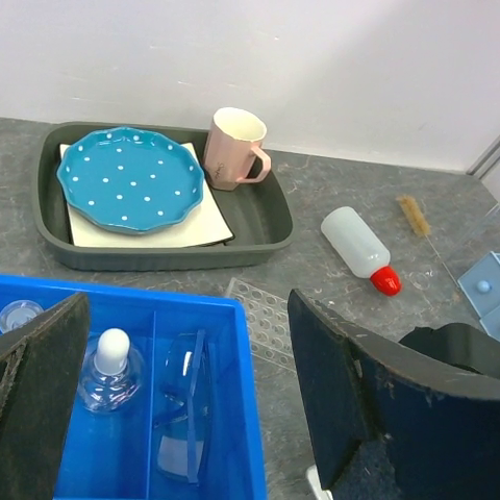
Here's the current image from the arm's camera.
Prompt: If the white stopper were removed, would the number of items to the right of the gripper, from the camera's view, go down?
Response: no

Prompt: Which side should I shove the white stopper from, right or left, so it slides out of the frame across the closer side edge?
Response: right

